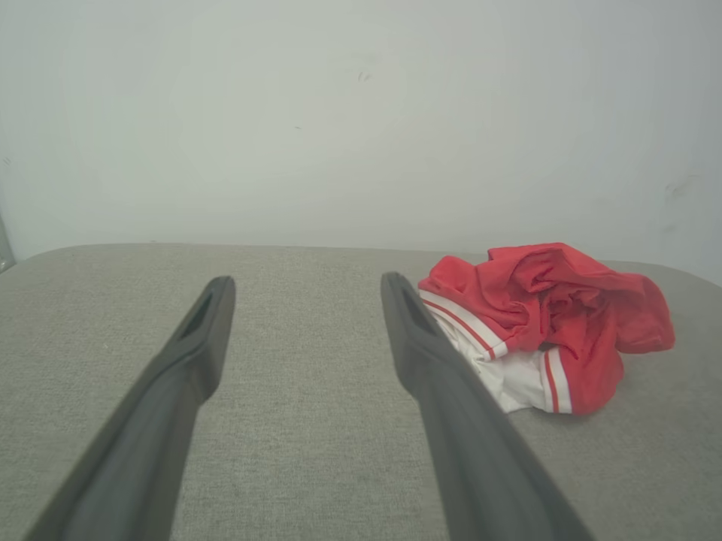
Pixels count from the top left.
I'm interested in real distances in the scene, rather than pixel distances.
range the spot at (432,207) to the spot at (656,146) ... 47.8 centimeters
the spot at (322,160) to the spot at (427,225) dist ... 25.0 centimeters
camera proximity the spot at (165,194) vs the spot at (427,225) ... the spot at (165,194)
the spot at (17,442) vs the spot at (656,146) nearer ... the spot at (17,442)
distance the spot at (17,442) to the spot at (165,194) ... 51.7 centimeters
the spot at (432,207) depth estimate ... 74.1 centimeters
